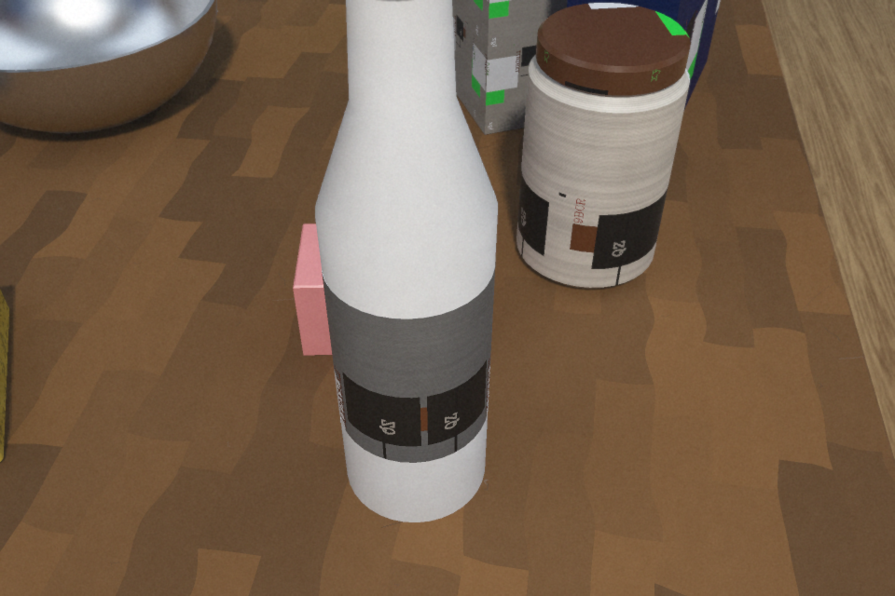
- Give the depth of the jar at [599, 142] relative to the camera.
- 39.6 centimeters
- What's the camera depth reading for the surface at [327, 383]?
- 41.2 centimeters
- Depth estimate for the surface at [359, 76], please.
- 24.2 centimeters
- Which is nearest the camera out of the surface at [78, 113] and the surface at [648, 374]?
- the surface at [648, 374]
